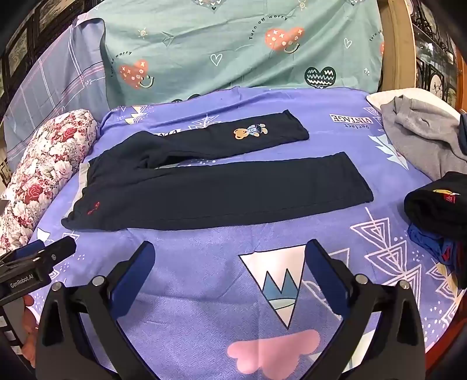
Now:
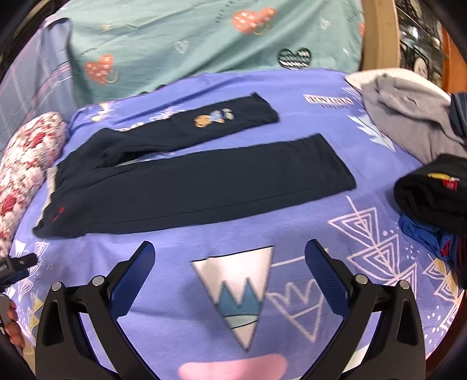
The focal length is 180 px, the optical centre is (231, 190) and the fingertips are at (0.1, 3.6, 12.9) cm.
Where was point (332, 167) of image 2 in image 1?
[354, 182]
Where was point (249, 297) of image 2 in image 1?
[289, 284]
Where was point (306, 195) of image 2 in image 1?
[331, 205]
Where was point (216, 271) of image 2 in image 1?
[261, 263]
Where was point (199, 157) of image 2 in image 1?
[238, 166]
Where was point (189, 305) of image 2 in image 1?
[237, 291]
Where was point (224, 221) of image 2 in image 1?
[265, 223]
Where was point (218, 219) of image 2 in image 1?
[261, 221]
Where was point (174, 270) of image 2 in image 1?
[222, 263]
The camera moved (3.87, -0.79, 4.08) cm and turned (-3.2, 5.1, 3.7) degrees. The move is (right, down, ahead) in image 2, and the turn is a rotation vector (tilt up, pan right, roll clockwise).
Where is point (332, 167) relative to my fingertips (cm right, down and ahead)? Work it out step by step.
Same point in image 1: (354, 182)
Lens distortion: too large to triangulate
Depth by eye ≈ 24.4 cm
Right of the camera ≈ 15.5 cm
Down from the camera ≈ -3.6 cm
From the fingertips = (right, down, depth) − fingertips = (15.5, -3.6, 24.4) − (0.1, 3.6, 12.9) = (15.4, -7.2, 11.5) cm
Would closing now pinch that exact spot? no
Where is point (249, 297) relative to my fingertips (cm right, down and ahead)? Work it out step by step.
Same point in image 1: (289, 284)
Lens distortion: large, but it mostly cancels out here
Without the rotation = (289, 284) rotated by (3.2, -5.1, -3.7) degrees = (276, 266)
Shift in y = 266 − 297 = -31 px
Pixels from centre = 266 − 190 = 76 px
Depth = (focal length × move down − pixels from centre × move ahead) / shift = (180 × (-0.79) − 76 × 4.08) / (-31) = (-142.2 − 310.08) / (-31) = -452.28 / (-31) = 14.6 cm
Right of the camera ≈ 1.7 cm
Down from the camera ≈ 9.9 cm
From the fingertips = (right, down, depth) − fingertips = (1.7, 9.9, 14.6) − (0.1, 3.6, 12.9) = (1.6, 6.3, 1.7) cm
Would closing now pinch that exact spot? no
